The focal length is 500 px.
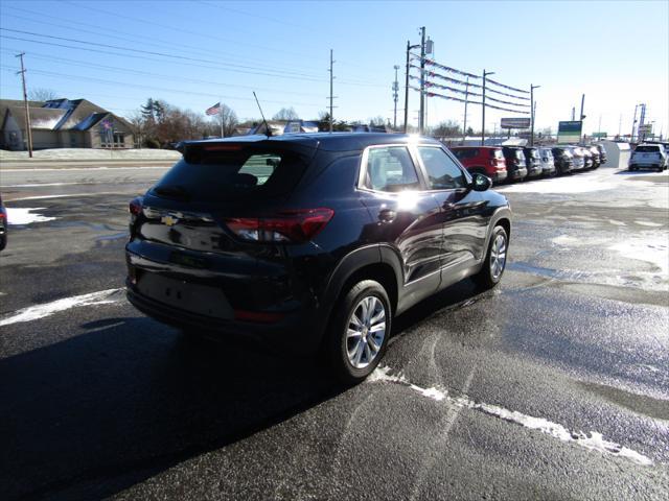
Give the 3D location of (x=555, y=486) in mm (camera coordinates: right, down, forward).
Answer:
(1117, 1197, 2549)

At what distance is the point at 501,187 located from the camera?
2200 centimetres

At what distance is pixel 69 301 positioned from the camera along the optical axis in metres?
5.33

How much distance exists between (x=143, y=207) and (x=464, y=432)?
8.65 feet

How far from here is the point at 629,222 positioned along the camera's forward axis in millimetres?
11500

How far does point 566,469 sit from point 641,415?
0.92 metres

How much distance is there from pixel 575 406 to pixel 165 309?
2.80 metres

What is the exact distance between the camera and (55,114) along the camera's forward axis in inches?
2950

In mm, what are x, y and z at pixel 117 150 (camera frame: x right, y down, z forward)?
(-26462, -12179, 61531)

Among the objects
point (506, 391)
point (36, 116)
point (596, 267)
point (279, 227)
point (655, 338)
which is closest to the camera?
point (279, 227)

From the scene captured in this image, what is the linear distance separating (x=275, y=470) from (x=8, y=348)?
9.14ft

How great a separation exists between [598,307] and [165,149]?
227 ft

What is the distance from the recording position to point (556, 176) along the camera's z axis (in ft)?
97.7

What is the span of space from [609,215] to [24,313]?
12786 mm

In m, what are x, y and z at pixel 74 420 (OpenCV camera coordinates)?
(-1.59, 1.04, 3.09)

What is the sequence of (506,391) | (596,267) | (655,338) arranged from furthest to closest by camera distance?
(596,267) > (655,338) > (506,391)

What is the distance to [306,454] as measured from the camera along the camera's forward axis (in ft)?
9.16

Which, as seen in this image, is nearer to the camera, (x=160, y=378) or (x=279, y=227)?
(x=279, y=227)

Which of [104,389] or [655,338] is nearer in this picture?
[104,389]

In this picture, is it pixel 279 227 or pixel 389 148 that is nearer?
pixel 279 227

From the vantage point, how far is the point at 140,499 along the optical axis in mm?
2426

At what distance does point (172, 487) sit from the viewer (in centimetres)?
251

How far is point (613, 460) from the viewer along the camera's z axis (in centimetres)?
277
